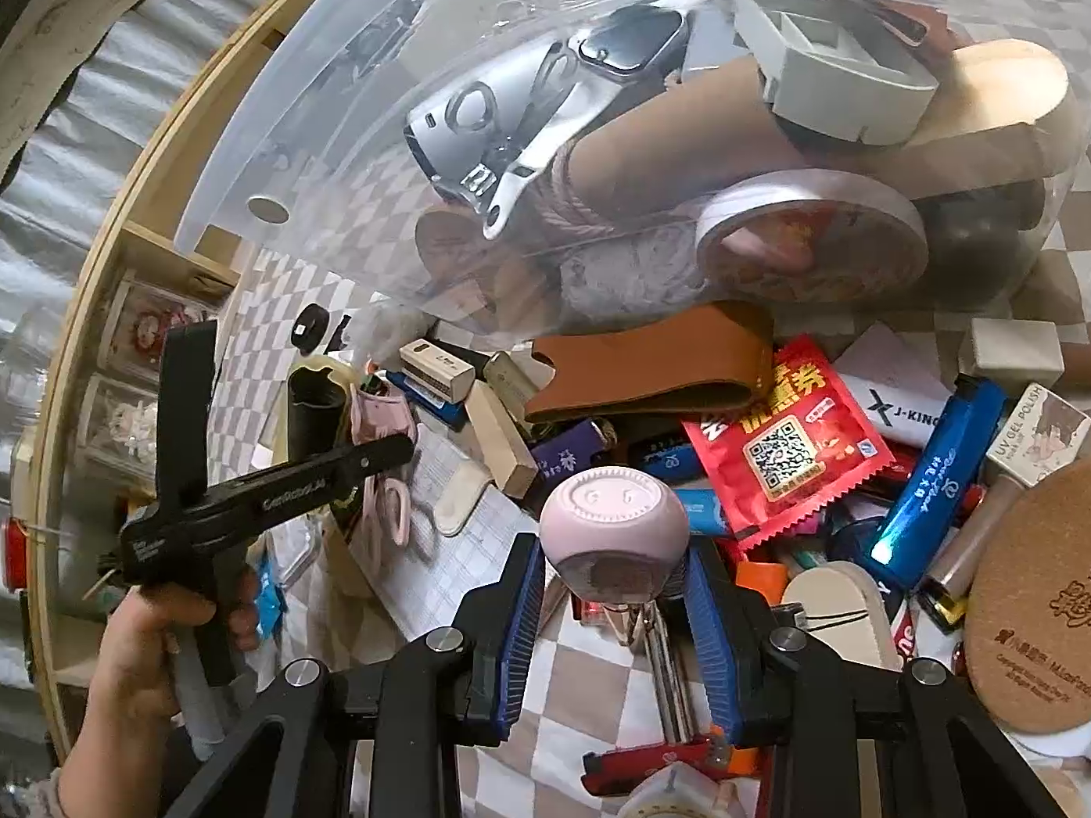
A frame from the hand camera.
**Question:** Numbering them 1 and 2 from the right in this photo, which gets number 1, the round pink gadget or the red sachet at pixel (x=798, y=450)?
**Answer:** The red sachet

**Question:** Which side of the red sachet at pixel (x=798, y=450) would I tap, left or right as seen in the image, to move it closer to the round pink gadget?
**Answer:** Right

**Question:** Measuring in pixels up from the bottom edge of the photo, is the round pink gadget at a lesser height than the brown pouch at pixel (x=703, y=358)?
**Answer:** Yes

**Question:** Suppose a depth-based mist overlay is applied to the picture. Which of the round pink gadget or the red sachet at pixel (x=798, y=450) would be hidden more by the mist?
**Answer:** The red sachet

